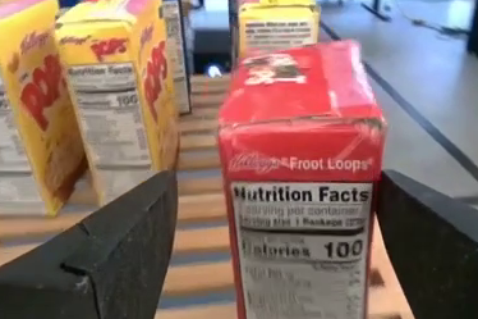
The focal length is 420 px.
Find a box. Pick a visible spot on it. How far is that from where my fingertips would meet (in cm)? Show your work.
Where the fingertips would meet: pixel (284, 194), depth ≈ 10.9 cm
Box: pixel (300, 195), depth ≈ 10.2 cm
Forward = object depth − fingertip depth = 10.2 − 10.9 = -0.7 cm
Right of the fingertips ≈ 0.3 cm
Down from the fingertips ≈ -0.1 cm
Distance = √(forward² + right² + down²) = √((-0.7)² + 0.3² + (-0.1)²) = 0.8 cm
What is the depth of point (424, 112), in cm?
255.5
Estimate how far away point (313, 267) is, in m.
0.112
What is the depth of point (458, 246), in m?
0.073
